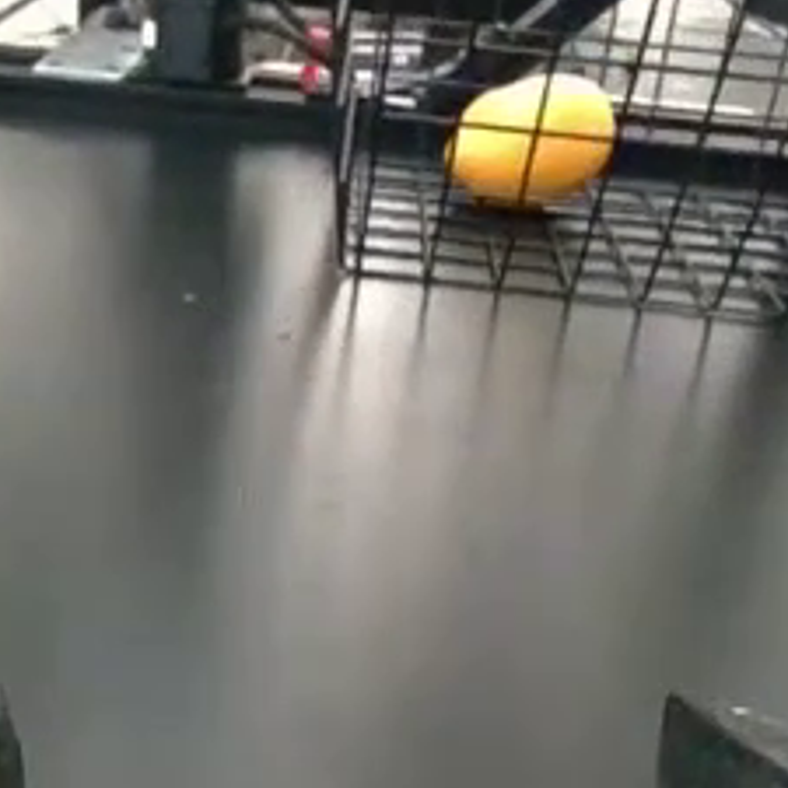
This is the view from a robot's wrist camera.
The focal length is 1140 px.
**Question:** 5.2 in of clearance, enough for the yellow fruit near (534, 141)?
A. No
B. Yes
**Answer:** B

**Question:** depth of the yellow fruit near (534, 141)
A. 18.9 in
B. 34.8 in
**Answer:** A

